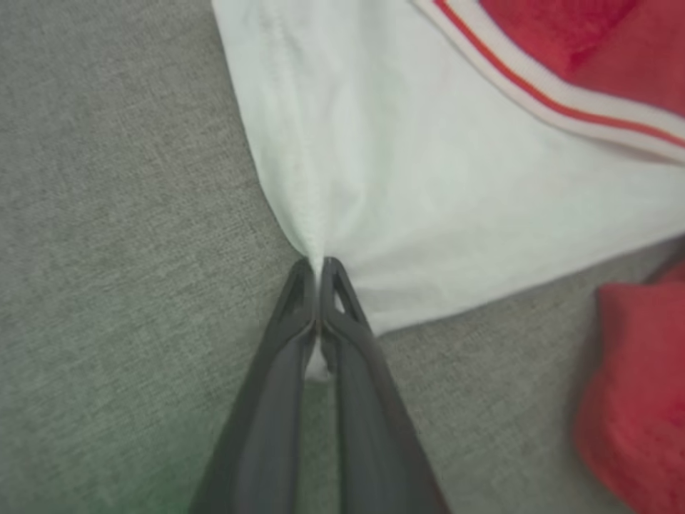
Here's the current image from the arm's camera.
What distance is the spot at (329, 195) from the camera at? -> approximately 101 millimetres
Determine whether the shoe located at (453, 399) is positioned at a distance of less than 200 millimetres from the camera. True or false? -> no shoe in view
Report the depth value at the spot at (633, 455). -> approximately 89 millimetres
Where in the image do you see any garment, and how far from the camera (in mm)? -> (419, 179), 106 millimetres
